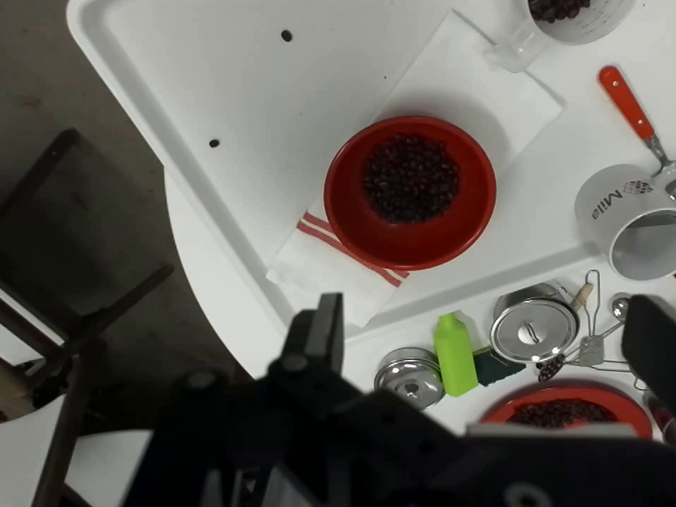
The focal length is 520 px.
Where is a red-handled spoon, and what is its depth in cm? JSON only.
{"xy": [627, 102], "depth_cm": 48.4}
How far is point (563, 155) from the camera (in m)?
0.53
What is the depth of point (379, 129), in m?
0.46
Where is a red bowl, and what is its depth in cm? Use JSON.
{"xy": [390, 246], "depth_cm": 54.1}
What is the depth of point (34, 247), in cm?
138.3
